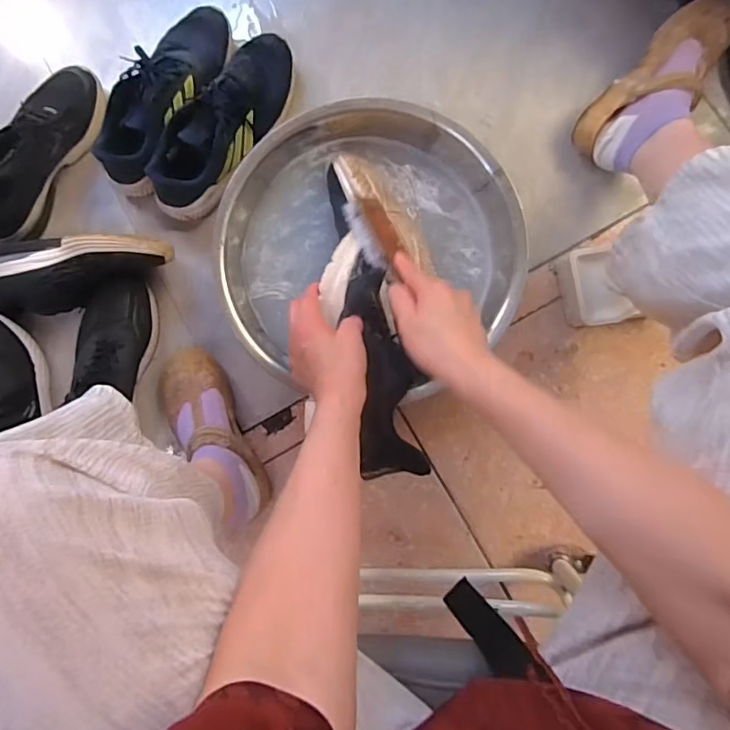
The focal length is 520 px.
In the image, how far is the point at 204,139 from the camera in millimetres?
638

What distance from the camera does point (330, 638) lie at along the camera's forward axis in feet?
1.13

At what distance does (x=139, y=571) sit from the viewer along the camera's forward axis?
0.32 m

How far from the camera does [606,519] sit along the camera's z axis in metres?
0.35

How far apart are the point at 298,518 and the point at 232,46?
0.68 m

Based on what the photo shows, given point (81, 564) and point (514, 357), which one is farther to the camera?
point (514, 357)

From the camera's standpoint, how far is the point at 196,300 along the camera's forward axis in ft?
2.45

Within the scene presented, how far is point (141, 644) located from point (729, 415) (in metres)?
0.42

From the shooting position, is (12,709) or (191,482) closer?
(12,709)

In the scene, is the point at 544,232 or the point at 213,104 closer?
the point at 213,104

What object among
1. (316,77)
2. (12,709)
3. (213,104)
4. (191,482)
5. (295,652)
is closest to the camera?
(12,709)

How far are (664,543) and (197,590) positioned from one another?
27.8 cm

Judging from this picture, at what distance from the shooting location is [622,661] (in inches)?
16.01

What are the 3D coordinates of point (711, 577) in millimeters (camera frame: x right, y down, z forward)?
(173, 104, 312)

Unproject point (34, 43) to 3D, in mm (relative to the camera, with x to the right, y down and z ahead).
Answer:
(-534, -519, 718)

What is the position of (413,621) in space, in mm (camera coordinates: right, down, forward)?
(56, 339, 779)

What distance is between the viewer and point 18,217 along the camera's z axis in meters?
0.67

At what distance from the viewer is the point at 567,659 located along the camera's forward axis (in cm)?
43.0

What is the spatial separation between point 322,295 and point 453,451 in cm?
34.2

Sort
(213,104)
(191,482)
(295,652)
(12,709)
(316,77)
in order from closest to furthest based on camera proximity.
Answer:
(12,709) < (295,652) < (191,482) < (213,104) < (316,77)

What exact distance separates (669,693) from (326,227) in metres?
0.55

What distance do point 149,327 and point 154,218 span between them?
0.584 ft

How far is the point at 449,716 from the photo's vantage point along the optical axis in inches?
14.20
